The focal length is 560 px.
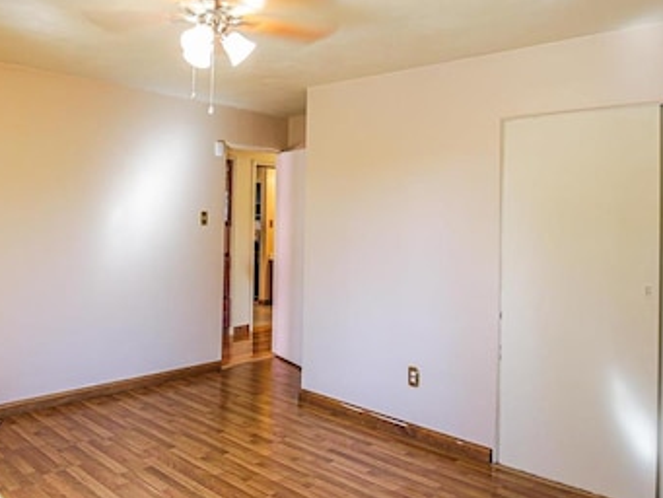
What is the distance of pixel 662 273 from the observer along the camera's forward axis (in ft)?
9.91

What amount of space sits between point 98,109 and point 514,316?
3.20m

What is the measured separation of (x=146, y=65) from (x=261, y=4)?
4.60 feet

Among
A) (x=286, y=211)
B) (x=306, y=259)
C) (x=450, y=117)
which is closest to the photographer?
(x=450, y=117)

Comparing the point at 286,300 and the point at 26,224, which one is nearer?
the point at 26,224

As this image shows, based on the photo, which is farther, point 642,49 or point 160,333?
point 160,333

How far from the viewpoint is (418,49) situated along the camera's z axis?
3.30m

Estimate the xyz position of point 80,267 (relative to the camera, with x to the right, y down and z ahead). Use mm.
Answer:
(-1895, 141, 4020)

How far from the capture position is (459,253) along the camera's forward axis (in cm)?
363

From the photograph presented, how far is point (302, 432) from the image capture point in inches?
150

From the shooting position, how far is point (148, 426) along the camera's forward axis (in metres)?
3.69

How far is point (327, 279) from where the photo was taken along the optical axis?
14.2ft

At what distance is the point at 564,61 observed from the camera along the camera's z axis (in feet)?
10.5

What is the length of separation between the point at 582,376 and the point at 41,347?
344 cm

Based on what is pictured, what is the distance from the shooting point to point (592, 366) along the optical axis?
321 cm

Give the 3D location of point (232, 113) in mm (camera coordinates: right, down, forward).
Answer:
(-932, -1256, 5050)

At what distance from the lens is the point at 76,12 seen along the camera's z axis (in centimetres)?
249

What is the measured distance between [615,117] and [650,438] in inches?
63.0

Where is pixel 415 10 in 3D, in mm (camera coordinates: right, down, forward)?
(380, -1121, 2639)

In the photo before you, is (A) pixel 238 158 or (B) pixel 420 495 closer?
(B) pixel 420 495

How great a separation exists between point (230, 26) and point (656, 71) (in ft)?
6.86

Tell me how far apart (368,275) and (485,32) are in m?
1.78

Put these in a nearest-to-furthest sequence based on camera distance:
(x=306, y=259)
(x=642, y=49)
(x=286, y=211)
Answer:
(x=642, y=49), (x=306, y=259), (x=286, y=211)
